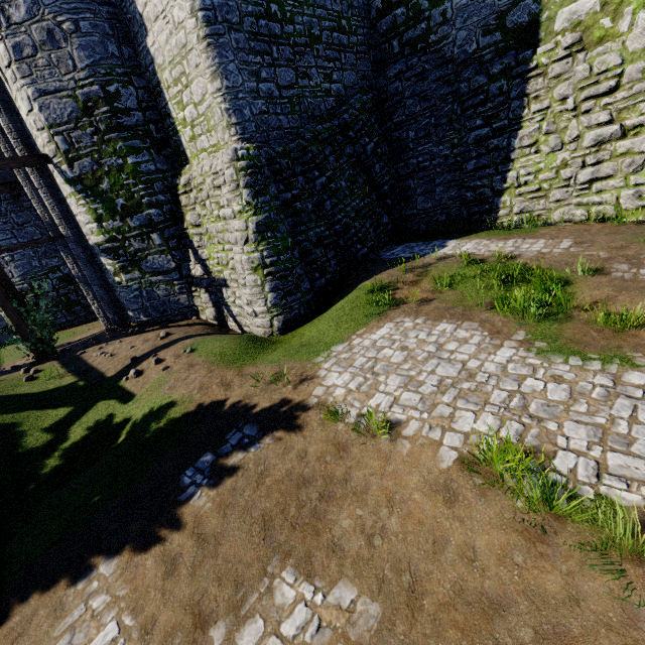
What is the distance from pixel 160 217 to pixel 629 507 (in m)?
14.6

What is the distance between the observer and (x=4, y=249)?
1234 centimetres

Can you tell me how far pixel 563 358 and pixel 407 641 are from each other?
486cm

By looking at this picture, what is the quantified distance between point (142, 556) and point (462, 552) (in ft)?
14.6

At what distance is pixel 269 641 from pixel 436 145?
15428mm

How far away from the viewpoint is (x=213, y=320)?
44.6 ft

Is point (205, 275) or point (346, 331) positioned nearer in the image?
point (346, 331)

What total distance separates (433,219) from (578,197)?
4.97m

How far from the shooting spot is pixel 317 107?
11859 mm

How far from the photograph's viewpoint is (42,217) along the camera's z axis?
15148 millimetres

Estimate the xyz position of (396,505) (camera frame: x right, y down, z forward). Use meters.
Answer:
(1.00, 2.46, 4.34)

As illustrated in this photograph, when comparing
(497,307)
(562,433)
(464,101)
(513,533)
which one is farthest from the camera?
(464,101)

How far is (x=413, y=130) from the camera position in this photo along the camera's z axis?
1350cm

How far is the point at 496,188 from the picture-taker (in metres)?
12.2

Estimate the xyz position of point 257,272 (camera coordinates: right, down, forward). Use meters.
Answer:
(-1.98, -1.52, 9.83)

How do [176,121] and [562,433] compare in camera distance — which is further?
[176,121]

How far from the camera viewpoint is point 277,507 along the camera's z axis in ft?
16.0

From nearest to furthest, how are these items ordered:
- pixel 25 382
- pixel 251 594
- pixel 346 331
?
1. pixel 251 594
2. pixel 346 331
3. pixel 25 382

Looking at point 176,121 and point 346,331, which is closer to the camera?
point 346,331

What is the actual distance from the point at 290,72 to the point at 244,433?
11520mm

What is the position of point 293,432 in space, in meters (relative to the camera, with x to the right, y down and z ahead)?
(-0.53, 2.04, 5.96)

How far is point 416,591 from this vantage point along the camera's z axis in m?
3.53

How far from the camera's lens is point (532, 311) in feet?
22.6
